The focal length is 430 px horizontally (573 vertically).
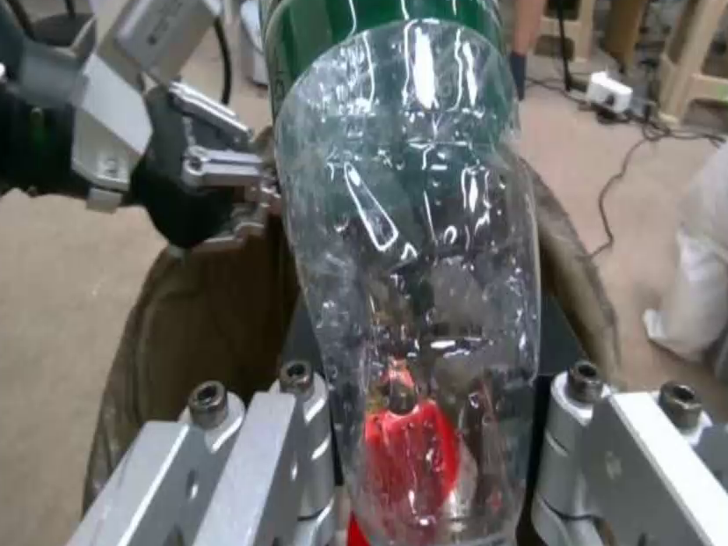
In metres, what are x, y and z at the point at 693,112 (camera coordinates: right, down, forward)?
(1.383, -0.507, 1.744)

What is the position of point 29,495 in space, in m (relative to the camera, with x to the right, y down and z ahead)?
(-0.496, 0.248, 0.650)

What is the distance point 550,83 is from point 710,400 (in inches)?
59.10

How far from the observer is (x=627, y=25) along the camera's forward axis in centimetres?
224.3

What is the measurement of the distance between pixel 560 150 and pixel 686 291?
2.601 ft

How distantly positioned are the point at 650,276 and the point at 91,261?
1.34 m

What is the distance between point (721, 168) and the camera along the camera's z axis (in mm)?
744

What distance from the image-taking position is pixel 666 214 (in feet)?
4.03

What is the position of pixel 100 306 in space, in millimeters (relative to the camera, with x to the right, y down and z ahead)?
(-549, 52, 918)

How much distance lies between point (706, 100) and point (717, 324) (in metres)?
1.34

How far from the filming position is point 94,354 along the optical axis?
0.83m

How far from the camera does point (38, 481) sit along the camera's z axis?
2.182ft

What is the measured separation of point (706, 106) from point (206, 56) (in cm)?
216.1

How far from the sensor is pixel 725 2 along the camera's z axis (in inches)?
61.31

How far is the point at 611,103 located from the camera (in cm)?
171.1

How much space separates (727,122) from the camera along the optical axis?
170.2cm

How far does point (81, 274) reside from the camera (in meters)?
0.99
